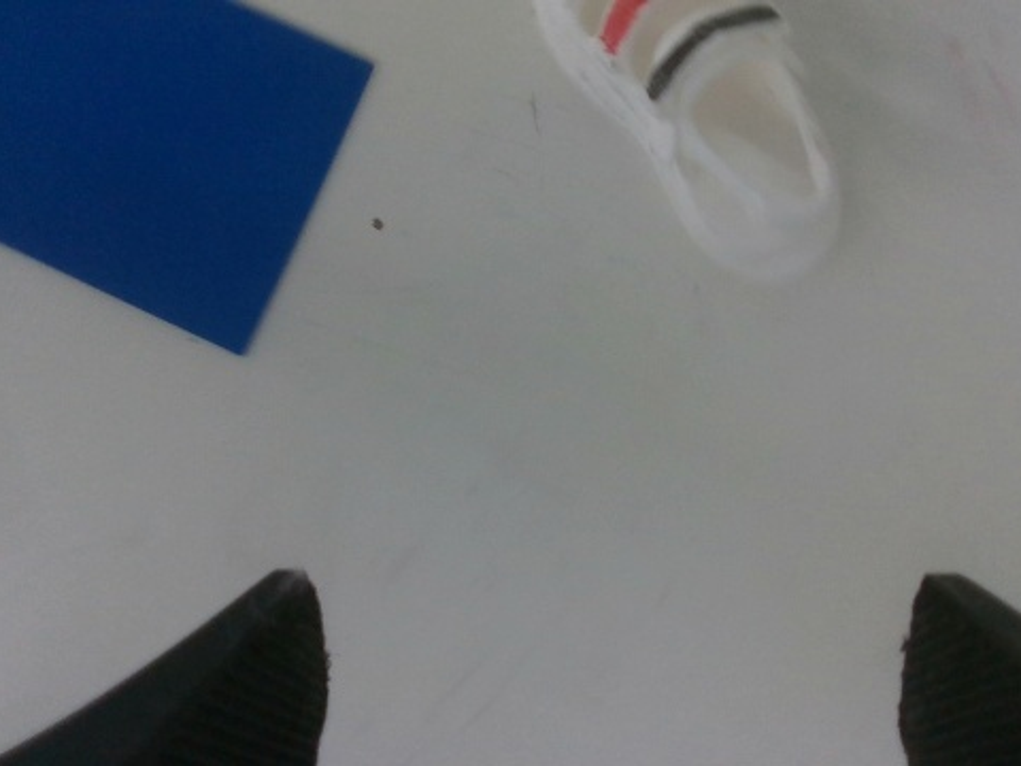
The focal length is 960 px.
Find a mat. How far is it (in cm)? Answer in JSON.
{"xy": [98, 147], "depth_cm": 31.2}
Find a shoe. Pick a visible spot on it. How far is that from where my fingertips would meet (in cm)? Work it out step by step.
Where the fingertips would meet: pixel (619, 637), depth ≈ 11.9 cm
Shoe: pixel (705, 107), depth ≈ 30.5 cm
Forward = object depth − fingertip depth = 30.5 − 11.9 = 18.6 cm
Right of the fingertips ≈ 3.7 cm
Down from the fingertips ≈ -11.8 cm
Distance = √(forward² + right² + down²) = √(18.6² + 3.7² + (-11.8)²) = 22.3 cm
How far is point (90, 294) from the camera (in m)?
0.316
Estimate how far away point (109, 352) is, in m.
0.317
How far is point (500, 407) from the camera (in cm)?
31.5
